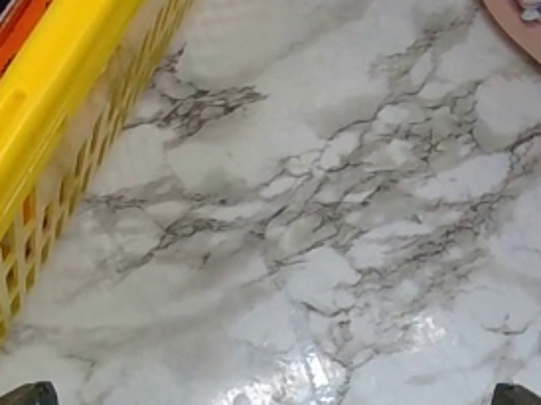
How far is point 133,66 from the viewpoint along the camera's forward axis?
0.36 m

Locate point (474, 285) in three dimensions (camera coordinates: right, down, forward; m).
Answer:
(0.124, 0.050, 0.462)

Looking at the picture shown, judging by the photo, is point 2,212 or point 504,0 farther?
point 504,0

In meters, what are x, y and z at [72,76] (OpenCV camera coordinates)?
(-0.045, -0.028, 0.184)

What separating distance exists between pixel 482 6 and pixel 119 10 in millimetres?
415

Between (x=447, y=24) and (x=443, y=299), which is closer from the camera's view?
(x=443, y=299)

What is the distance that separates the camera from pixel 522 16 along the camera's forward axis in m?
0.52

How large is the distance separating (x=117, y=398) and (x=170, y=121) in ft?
0.54

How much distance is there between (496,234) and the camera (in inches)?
18.94

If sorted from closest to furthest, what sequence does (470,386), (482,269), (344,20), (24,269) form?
1. (24,269)
2. (470,386)
3. (482,269)
4. (344,20)

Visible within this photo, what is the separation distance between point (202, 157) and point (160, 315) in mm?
99

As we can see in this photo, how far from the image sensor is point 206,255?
1.417 feet

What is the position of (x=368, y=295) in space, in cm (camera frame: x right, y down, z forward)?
(5.7, 5.4, 44.4)

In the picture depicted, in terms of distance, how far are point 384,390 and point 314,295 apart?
66 mm

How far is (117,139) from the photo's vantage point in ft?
1.48

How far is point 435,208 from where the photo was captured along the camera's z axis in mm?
479

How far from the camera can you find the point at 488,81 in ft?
1.74

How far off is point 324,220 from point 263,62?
11.0 centimetres

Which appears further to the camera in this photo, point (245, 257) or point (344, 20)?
point (344, 20)

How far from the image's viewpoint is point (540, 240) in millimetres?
486

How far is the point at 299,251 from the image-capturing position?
44.6 centimetres

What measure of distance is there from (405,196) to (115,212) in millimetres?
175

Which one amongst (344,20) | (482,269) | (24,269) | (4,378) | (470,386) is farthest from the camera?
(344,20)
